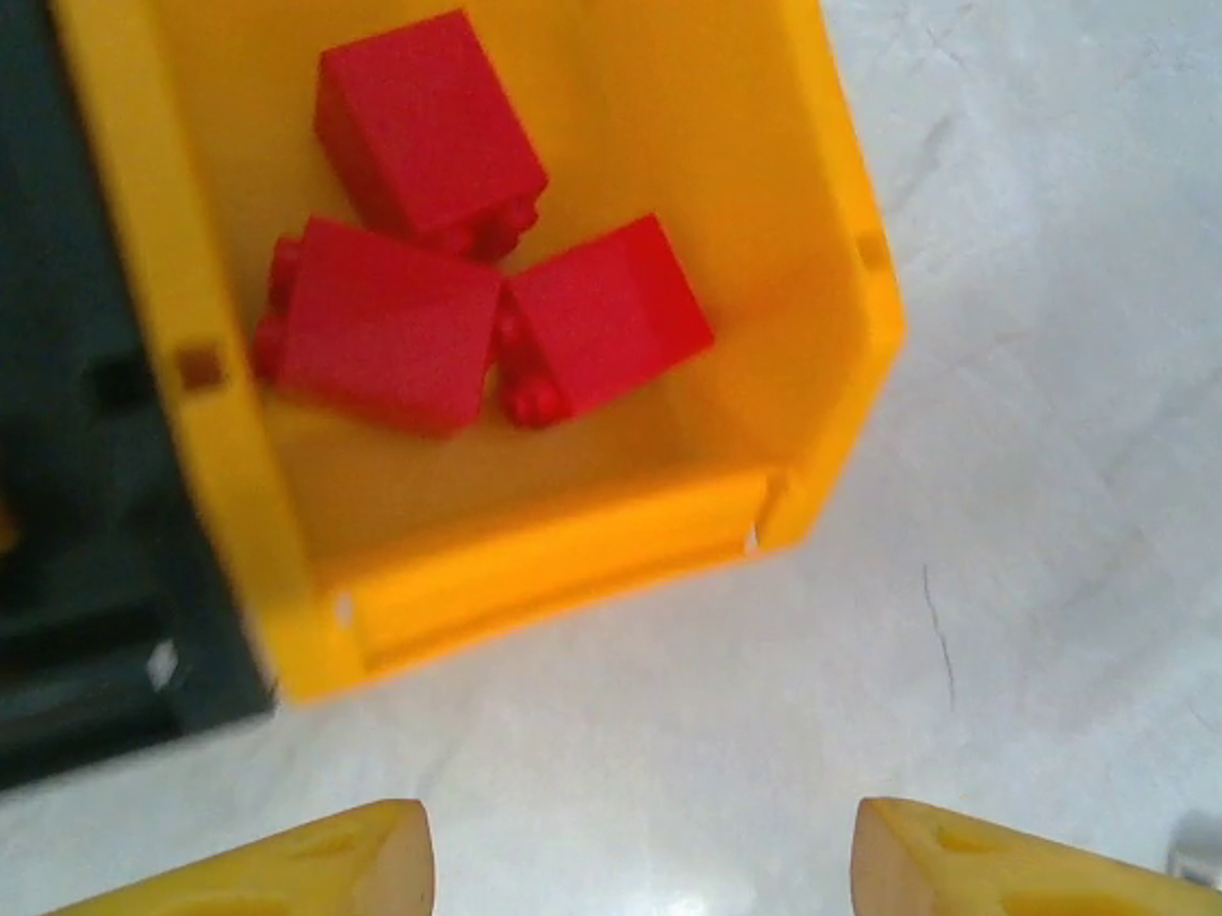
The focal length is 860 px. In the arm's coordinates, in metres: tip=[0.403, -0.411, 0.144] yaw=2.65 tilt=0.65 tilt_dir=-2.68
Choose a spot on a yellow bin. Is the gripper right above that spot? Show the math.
Yellow bin: at (539, 554)
Going straight down, the gripper lands at: (437, 704)
Gap right in the image ≈ 0.012 m
Gap up in the image ≈ 0.033 m
Image right, in the arm's axes = (cos(yaw), sin(yaw)) = (cos(2.65), sin(2.65)) = (-0.882, 0.472)
Image up, in the arm's axes = (-sin(yaw), cos(yaw)) = (-0.472, -0.882)
Move = gap right * image right + gap up * image up = 0.012 * (-0.882, 0.472) + 0.033 * (-0.472, -0.882) = (-0.026, -0.023) m
Goal = tip + move = (0.403, -0.411) + (-0.026, -0.023) = (0.377, -0.434) m
Length of the move = sqrt((-0.026)^2 + (-0.023)^2) = 0.035 m
Lined up (within 0.02 m)? 0.035 >= 0.02, so no
